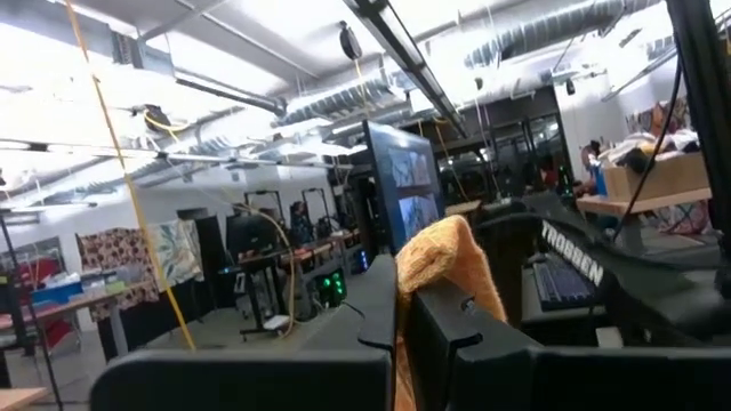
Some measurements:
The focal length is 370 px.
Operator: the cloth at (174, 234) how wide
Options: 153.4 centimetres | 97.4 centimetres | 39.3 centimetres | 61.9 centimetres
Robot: 61.9 centimetres
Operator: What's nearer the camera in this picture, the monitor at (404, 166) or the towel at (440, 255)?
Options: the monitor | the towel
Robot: the towel
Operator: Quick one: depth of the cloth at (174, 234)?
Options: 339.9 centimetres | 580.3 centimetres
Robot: 580.3 centimetres
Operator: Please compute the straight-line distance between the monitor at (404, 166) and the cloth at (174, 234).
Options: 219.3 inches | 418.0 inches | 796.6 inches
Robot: 219.3 inches
